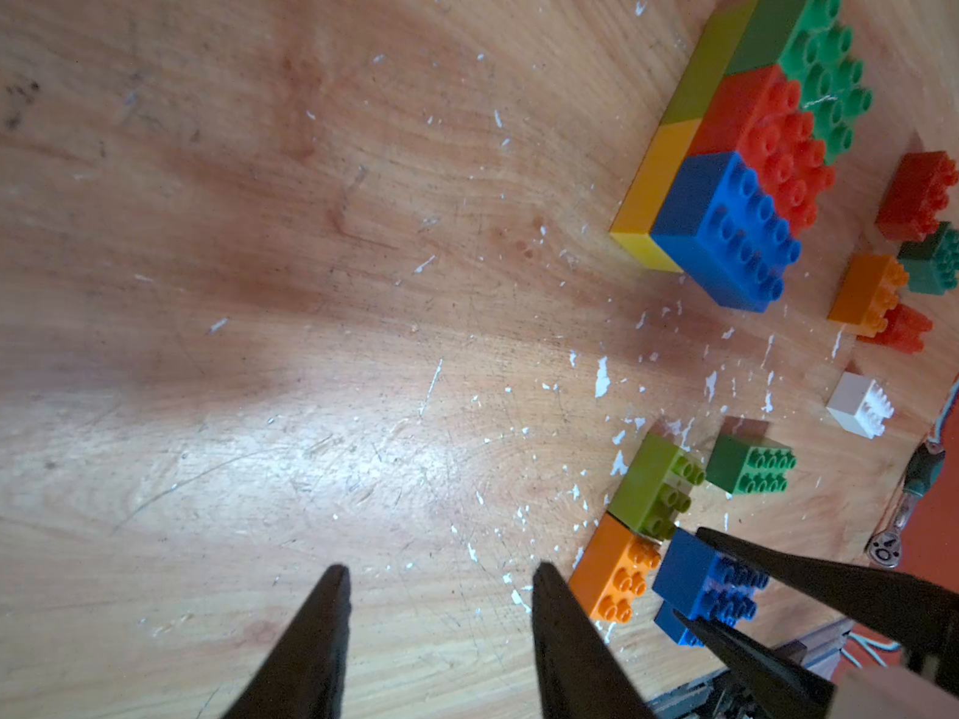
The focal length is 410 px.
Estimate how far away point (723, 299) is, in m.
0.182
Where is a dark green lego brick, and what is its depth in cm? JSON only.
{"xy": [748, 465], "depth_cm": 25.5}
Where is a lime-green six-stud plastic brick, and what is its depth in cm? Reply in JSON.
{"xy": [651, 498], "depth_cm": 21.5}
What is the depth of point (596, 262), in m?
0.179
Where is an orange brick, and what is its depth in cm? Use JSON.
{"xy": [874, 277], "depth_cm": 28.1}
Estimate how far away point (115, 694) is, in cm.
13.2
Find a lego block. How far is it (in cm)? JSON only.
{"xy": [720, 229], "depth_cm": 14.3}
